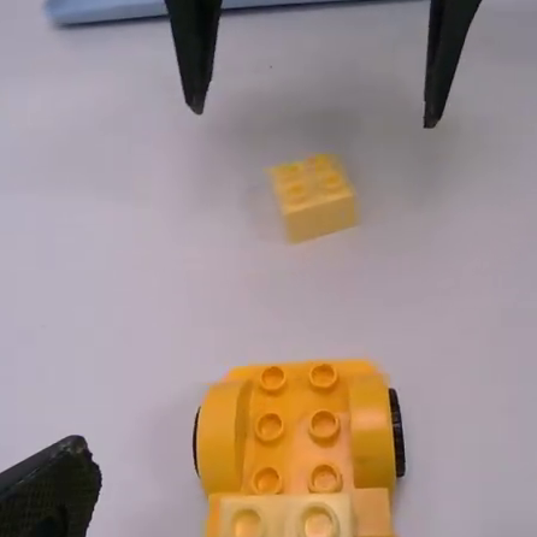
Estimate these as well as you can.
(1) How should the TCP move, along its own three axes, to reach the pale yellow brick near (x=284, y=535)? [centimetres] Number only. Use signs: + is left and down and forward.
Solution: +0.8, +2.4, +0.2
